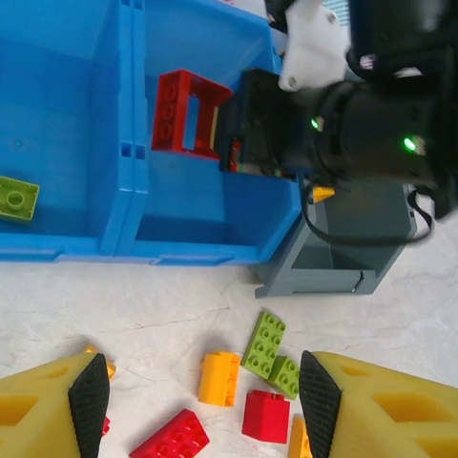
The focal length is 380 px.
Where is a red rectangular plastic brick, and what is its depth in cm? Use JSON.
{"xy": [266, 409], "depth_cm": 35.5}
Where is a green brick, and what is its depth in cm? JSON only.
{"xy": [264, 343], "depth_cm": 39.7}
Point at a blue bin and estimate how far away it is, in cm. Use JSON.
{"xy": [194, 214], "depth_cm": 40.6}
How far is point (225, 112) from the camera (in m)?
0.258
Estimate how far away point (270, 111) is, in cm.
24.2
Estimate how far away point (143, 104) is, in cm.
28.3
